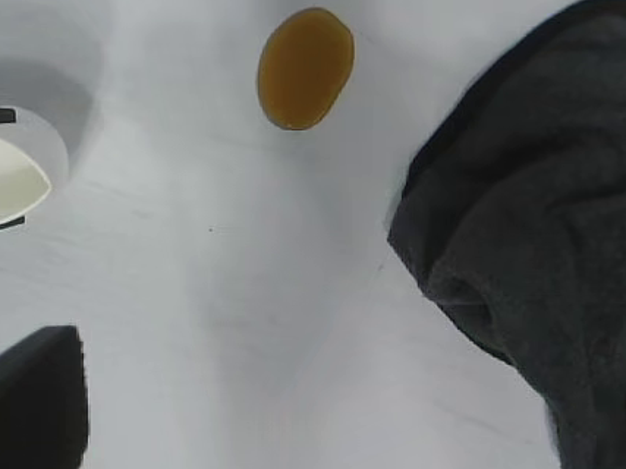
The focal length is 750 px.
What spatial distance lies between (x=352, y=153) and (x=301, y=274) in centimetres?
5.8

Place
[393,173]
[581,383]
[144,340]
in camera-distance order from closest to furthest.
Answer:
[581,383], [393,173], [144,340]

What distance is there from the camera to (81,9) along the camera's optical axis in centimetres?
37.2

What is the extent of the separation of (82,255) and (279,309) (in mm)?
111

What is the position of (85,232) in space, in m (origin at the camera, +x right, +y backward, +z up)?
(-0.112, -0.380, 0.001)

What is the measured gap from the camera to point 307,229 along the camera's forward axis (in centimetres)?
32.8

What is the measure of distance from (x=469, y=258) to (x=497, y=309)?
0.02m

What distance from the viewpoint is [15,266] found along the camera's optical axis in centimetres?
39.9

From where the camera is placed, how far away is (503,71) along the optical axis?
0.927 feet

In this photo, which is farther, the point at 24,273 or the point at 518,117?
the point at 24,273

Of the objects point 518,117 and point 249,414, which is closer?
point 518,117

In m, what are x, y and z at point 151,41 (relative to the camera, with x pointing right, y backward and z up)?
(-0.077, -0.357, 0.092)

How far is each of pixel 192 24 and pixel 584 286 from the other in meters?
0.21

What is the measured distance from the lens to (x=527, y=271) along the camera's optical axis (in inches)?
9.98

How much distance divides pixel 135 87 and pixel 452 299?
189mm

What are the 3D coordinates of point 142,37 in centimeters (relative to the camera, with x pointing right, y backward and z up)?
(-8.1, -35.8, 9.4)

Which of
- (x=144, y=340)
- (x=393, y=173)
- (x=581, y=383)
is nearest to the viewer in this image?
(x=581, y=383)

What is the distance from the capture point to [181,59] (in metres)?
0.35

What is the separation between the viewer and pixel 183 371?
359 mm

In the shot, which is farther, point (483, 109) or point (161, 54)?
point (161, 54)

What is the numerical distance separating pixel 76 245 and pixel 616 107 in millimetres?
260

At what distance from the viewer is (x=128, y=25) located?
14.24 inches

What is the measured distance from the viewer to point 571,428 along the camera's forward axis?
0.27 metres
